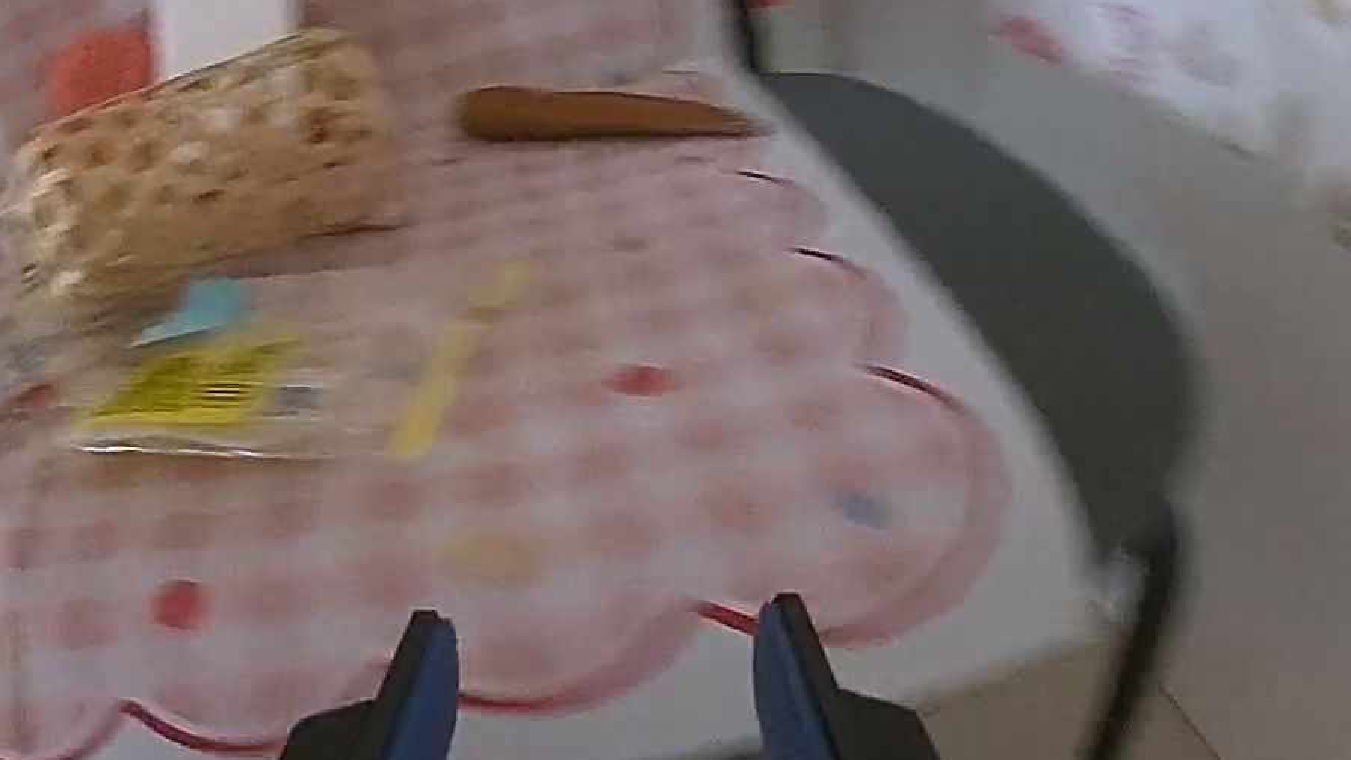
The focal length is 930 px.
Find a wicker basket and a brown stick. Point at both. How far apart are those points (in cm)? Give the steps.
Wicker basket: pixel (210, 162), depth ≈ 30.0 cm
Brown stick: pixel (603, 114), depth ≈ 43.1 cm
Difference in the image plane ≈ 14.9 cm
Depth difference = 43.1 - 30.0 = 13.1 cm
Distance = √(difference in the image plane² + depth difference²) = √(14.9² + 13.1²) = 19.8 cm
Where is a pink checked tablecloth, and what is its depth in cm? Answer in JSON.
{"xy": [603, 479], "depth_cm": 25.3}
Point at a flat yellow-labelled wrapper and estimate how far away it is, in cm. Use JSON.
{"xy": [195, 389], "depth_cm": 26.3}
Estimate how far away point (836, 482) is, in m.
0.239
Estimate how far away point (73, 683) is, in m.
0.221
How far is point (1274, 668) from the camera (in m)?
0.505
